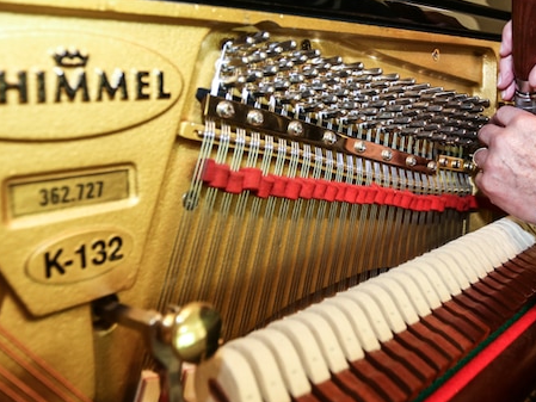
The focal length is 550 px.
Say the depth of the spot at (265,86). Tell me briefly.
The spot at (265,86) sits about 15 inches away.
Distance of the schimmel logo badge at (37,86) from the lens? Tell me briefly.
Roughly 11 inches.
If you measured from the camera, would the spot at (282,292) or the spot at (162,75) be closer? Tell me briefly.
It looks like the spot at (162,75) is nearer.
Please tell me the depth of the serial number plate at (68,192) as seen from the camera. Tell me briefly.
It's 12 inches away.
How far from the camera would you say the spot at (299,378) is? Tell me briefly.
That's 12 inches.
